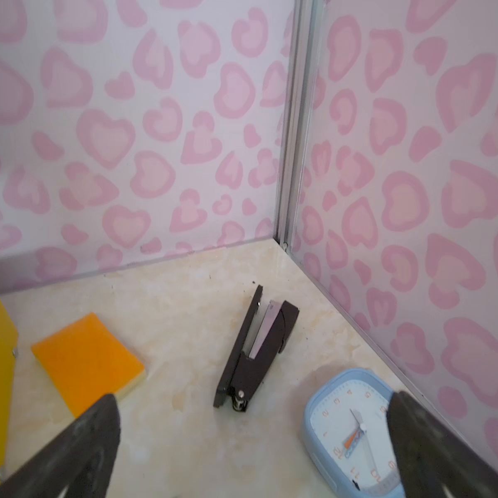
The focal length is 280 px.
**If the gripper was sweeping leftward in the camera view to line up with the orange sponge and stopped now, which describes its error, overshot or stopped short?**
stopped short

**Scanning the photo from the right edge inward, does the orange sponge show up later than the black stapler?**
yes

